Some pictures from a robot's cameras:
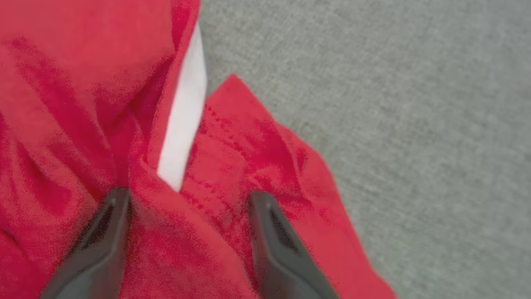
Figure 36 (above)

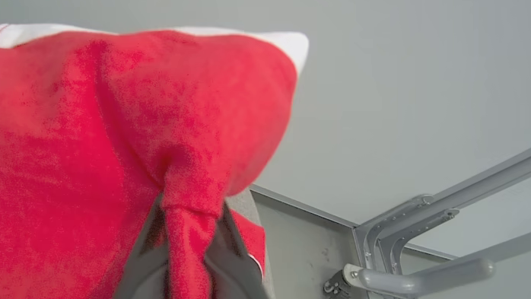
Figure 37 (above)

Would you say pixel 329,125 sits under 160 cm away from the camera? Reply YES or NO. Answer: YES.
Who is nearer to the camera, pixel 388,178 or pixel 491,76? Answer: Pixel 491,76.
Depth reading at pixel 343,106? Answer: Approx. 65.8 cm.
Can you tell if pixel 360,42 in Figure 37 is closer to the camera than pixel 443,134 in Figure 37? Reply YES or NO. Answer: YES.
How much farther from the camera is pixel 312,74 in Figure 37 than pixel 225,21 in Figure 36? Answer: 47.0 cm.
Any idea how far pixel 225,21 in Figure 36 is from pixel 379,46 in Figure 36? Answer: Approx. 5.2 cm.
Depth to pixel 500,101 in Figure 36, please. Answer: Approx. 13.6 cm.
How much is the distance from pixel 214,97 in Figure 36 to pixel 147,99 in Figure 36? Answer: Approx. 2.1 cm.
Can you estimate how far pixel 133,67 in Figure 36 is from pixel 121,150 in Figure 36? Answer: Approx. 2.2 cm.
